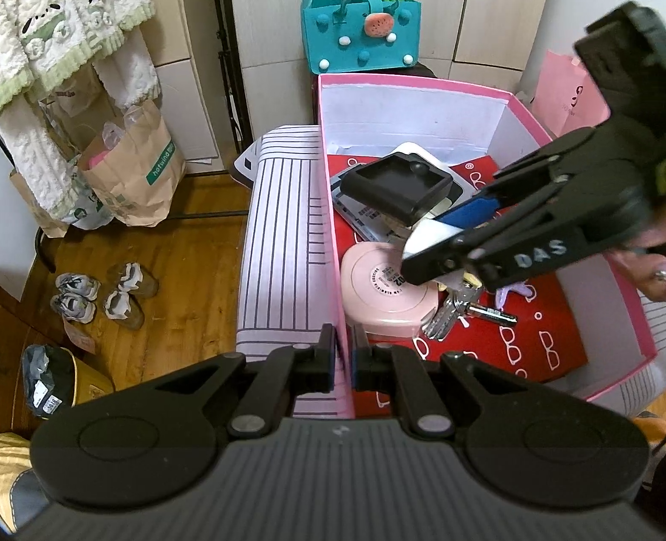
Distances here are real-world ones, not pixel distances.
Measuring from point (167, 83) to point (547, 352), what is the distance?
4.027 ft

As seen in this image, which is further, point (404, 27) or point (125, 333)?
point (125, 333)

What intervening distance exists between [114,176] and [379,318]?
2.887 ft

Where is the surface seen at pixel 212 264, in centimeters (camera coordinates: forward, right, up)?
(103.3, -41.2, 1.8)

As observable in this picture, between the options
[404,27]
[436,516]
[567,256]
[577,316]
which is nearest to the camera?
[436,516]

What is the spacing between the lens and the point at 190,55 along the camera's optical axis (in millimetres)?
790

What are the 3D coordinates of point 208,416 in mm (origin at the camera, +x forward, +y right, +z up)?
(63, -28, -34)

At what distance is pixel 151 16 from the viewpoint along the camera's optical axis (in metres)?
0.541

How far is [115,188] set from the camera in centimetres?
74.2

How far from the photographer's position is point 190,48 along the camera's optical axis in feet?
2.528

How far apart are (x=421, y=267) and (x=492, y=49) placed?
3.749ft

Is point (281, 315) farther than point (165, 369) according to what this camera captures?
No

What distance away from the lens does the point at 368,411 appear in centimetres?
18.8

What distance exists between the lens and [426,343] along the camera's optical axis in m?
0.225

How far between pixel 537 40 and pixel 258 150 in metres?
1.191

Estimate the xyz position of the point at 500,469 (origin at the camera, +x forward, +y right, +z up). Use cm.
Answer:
(4.4, 3.0, -3.7)

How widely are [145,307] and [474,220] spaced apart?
1.070m

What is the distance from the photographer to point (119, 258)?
1045 millimetres

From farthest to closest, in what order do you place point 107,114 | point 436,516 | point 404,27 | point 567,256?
point 107,114, point 404,27, point 567,256, point 436,516

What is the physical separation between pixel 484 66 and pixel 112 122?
130.3 cm

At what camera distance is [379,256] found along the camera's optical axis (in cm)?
23.8

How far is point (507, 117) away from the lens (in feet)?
0.893
